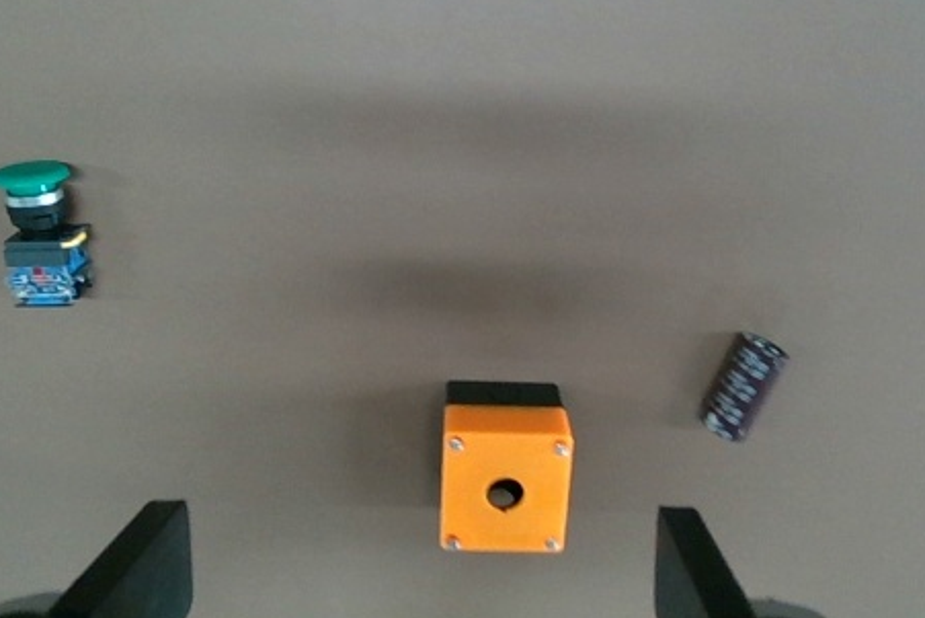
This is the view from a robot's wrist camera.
Input: Locate a black cylinder with one point.
Output: (743,384)
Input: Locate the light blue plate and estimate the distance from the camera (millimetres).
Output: I don't see a light blue plate.
